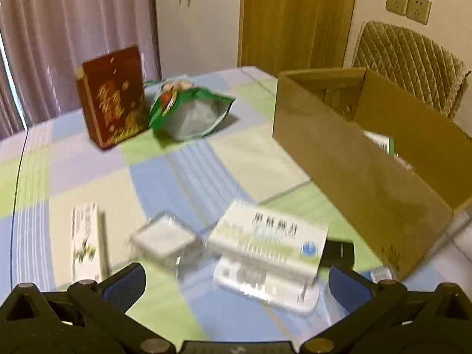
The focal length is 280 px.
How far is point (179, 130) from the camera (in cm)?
44.6
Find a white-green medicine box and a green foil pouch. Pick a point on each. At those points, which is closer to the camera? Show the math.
White-green medicine box: pixel (270, 244), depth ≈ 27.7 cm
Green foil pouch: pixel (189, 111), depth ≈ 44.1 cm
Depths: 27.7 < 44.1
Closer to the camera: white-green medicine box
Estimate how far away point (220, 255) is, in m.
0.311
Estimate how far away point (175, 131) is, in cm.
44.2
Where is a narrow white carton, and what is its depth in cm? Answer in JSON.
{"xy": [84, 241], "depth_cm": 28.5}
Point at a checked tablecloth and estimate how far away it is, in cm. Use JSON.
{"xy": [184, 171], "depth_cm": 40.9}
